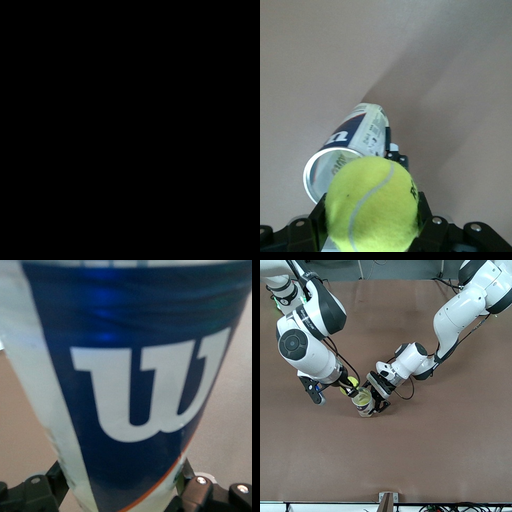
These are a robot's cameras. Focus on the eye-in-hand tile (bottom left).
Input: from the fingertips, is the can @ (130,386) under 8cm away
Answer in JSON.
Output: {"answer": false}
